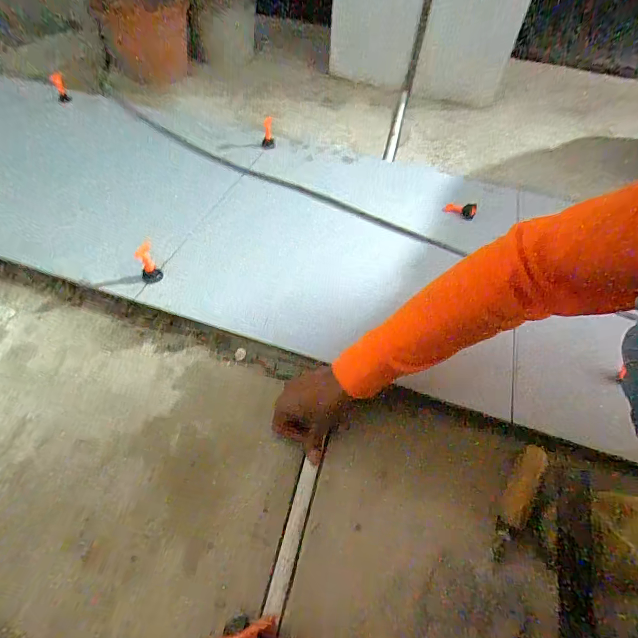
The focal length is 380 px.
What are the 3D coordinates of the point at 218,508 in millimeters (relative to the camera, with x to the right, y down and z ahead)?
(-126, 236, 474)

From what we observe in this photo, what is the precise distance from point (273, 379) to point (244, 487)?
0.493 feet

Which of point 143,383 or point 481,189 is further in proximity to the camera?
point 481,189

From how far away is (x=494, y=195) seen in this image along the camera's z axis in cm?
82.9

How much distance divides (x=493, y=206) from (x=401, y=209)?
20.0cm

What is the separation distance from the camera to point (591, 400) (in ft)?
1.97

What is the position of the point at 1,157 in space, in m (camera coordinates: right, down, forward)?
(-0.464, -0.235, 0.556)

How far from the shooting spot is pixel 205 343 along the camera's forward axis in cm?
61.4

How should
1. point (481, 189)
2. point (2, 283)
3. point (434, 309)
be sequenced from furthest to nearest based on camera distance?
point (481, 189)
point (2, 283)
point (434, 309)

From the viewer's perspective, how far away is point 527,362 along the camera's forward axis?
24.56 inches

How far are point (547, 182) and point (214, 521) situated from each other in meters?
0.92

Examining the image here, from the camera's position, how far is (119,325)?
24.45 inches

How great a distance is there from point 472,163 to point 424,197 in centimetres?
13.0

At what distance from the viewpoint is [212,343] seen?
61.5 cm

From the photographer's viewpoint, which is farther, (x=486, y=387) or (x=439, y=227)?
(x=439, y=227)

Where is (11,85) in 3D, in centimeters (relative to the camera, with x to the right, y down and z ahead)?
(-40.0, -30.3, 49.4)

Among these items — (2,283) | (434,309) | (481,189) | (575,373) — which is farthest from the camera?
(481,189)

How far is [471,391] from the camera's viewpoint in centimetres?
65.8

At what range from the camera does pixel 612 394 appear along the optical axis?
1.917 ft

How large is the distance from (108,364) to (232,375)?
193mm

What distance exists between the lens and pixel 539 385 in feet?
2.06

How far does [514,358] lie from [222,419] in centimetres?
47.3
